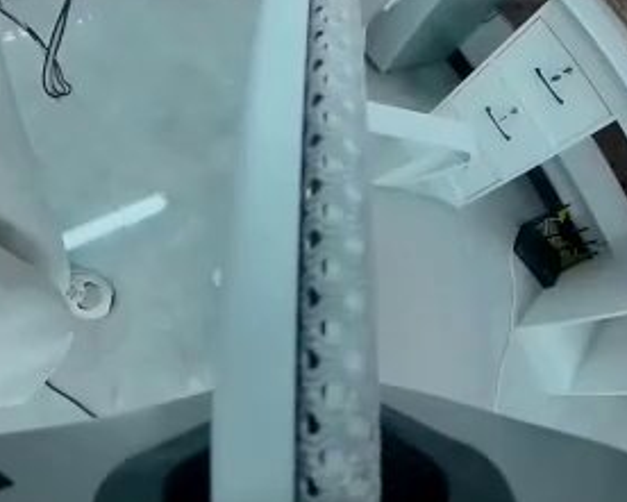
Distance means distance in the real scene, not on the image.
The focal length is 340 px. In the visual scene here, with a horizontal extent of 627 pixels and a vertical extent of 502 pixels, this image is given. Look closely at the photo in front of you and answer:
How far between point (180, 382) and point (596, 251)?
1622mm

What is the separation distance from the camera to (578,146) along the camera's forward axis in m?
1.026

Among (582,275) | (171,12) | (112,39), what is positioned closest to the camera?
(112,39)

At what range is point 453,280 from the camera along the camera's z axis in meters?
1.120

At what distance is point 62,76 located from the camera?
795 millimetres

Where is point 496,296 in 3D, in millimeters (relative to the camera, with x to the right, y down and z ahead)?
(669, 178, 1177)

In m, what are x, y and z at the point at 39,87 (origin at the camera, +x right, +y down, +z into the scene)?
(-0.800, -0.452, 0.764)

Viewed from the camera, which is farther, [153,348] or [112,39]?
[112,39]

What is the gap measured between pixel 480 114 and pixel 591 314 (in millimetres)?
714

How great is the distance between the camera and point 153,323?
2.533 feet

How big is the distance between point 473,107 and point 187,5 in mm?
1050

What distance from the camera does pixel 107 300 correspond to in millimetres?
717

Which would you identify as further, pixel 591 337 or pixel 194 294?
pixel 591 337

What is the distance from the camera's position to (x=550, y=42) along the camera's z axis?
25.07 inches

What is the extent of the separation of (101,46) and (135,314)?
2.725ft

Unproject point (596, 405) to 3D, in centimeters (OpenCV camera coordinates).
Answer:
(129.2, 75.1, 127.1)

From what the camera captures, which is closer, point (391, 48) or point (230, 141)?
point (230, 141)

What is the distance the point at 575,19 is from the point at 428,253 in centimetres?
79.3

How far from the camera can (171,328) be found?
0.785m

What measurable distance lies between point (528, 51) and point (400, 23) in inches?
19.54

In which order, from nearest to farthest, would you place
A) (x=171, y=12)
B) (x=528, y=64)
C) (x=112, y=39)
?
(x=528, y=64)
(x=112, y=39)
(x=171, y=12)

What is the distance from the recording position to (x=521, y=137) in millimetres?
833

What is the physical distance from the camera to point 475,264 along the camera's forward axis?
1176 millimetres
